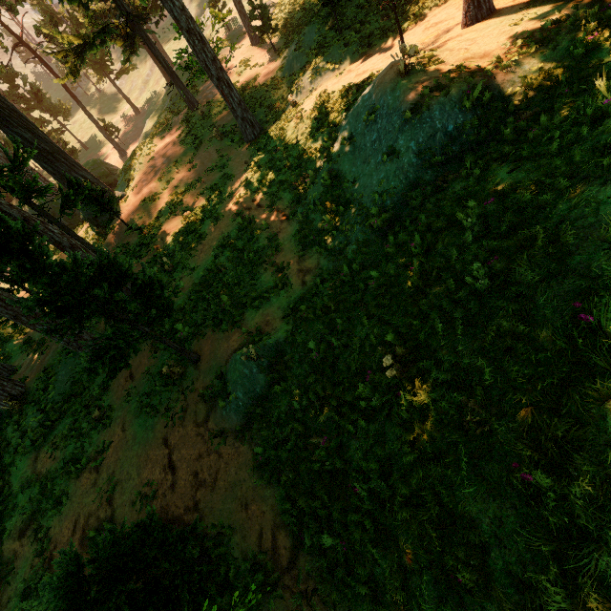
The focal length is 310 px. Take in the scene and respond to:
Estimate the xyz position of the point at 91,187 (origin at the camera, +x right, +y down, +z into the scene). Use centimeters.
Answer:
(-1238, -681, 1764)

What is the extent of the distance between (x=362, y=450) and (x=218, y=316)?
7.18 m

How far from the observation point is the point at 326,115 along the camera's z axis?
43.3ft

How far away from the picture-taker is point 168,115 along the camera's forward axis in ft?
95.4

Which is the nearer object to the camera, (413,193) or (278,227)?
(413,193)

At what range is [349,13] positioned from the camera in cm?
1609

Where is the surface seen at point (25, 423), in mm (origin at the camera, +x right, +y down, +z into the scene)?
(-10612, 4465, 11570)

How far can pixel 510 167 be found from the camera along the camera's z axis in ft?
18.7

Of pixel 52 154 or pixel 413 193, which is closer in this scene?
pixel 413 193

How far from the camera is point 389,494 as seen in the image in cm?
485

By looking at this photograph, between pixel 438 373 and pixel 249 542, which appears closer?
pixel 438 373

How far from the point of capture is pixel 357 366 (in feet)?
21.2

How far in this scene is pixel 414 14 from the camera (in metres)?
13.2

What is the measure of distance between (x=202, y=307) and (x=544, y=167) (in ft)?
34.4

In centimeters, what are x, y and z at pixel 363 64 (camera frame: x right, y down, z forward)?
(263, -1097, 1390)

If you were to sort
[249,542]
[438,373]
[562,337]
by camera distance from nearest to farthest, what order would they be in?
[562,337]
[438,373]
[249,542]

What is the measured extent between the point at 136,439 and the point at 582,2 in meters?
16.4

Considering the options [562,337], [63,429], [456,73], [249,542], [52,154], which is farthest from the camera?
[52,154]

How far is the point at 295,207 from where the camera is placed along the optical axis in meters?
12.5

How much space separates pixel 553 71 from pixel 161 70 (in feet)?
138

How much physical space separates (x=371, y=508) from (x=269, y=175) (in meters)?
13.8

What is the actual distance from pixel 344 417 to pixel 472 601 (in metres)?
3.34

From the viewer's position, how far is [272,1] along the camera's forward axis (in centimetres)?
2786
